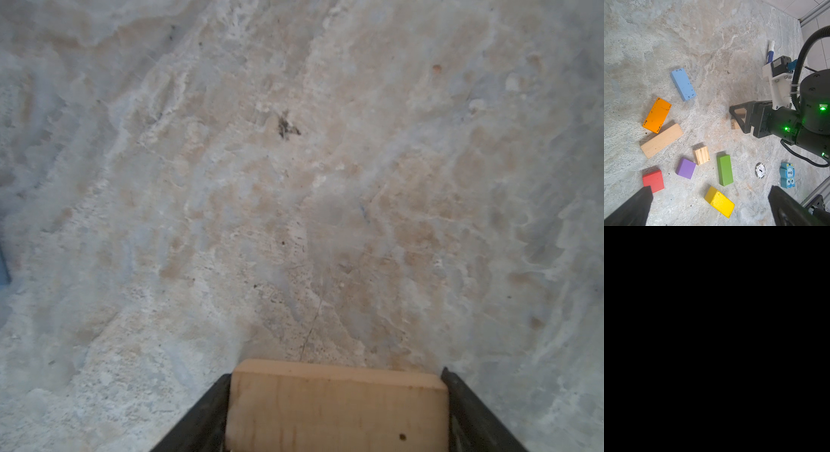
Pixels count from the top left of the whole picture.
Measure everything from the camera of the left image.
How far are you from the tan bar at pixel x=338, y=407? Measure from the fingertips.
About 14 mm.
